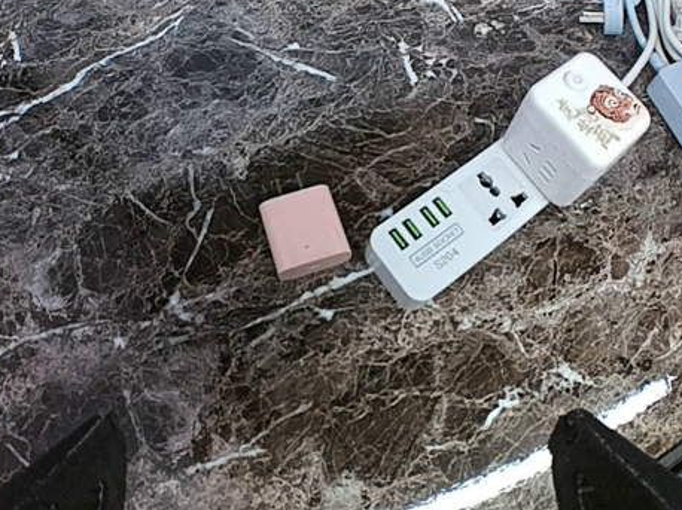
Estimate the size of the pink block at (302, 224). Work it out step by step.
Actual size: about 4.6 cm
Endpoints: (293, 193), (317, 271)
Apparent size = sqrt((317 - 293)^2 + (271 - 193)^2) = 82 px
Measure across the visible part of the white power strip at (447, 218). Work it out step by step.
Actual size: about 4.7 cm
Endpoints: (427, 192), (478, 259)
Apparent size = sqrt((478 - 427)^2 + (259 - 192)^2) = 84 px
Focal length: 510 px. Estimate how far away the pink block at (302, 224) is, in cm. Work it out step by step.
Depth = focal length * actual size / apparent size = 510 * 4.6 / 82 = 28.6 cm
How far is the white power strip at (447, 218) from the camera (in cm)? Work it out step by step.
Depth = focal length * actual size / apparent size = 510 * 4.7 / 84 = 28.5 cm
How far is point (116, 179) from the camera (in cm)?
31.6
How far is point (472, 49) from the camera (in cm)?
36.1
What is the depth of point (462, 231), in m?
0.275
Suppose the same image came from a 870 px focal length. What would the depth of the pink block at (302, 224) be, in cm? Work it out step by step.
Depth = focal length * actual size / apparent size = 870 * 4.6 / 82 = 48.8 cm
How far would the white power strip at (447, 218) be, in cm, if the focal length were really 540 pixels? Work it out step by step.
Depth = focal length * actual size / apparent size = 540 * 4.7 / 84 = 30.2 cm
